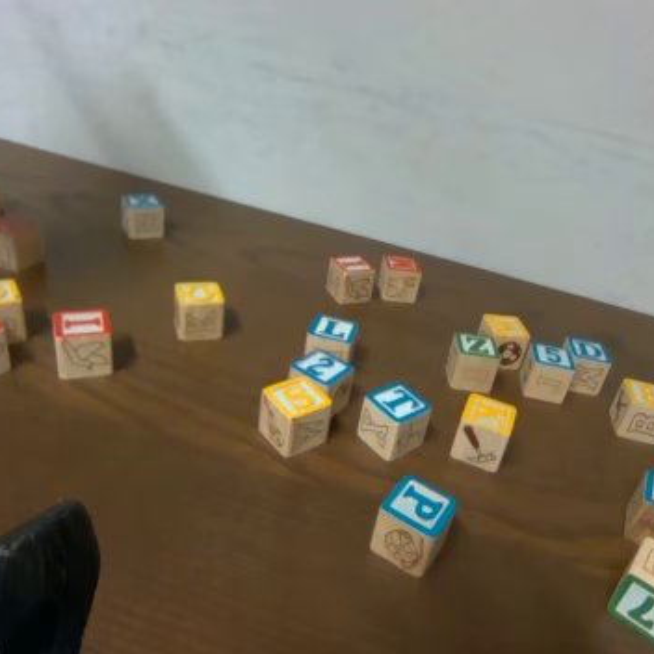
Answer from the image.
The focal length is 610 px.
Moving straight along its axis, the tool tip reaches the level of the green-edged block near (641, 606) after 5.3 inches.
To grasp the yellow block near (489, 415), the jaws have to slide right.
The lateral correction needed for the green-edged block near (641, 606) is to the right.
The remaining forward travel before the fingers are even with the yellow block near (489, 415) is 9.3 inches.
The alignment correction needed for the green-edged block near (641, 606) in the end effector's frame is 4.7 inches to the right and 6.5 inches down.
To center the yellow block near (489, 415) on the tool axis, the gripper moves 2.3 inches to the right and 4.9 inches down.
